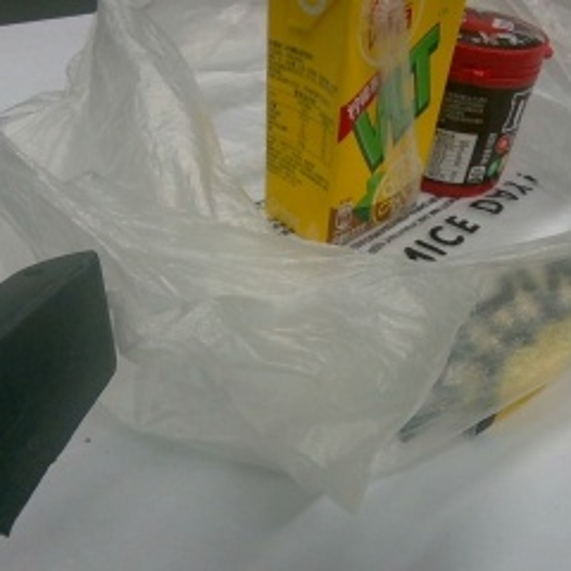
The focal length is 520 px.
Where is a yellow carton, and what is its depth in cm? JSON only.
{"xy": [360, 53], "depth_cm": 17.0}
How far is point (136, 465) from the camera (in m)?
0.150
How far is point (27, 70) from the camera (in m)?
0.335
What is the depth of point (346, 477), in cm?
13.9
